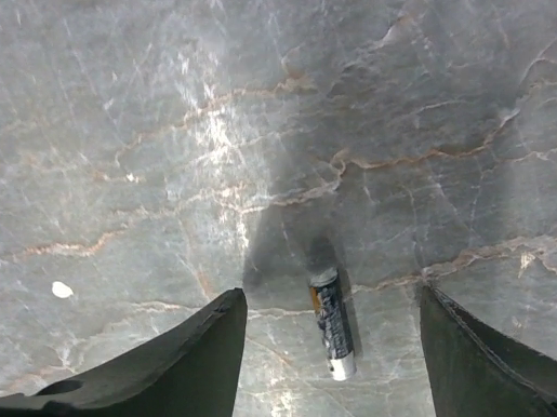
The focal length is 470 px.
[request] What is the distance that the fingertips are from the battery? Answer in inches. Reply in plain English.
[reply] Around 0.4 inches, I'd say.
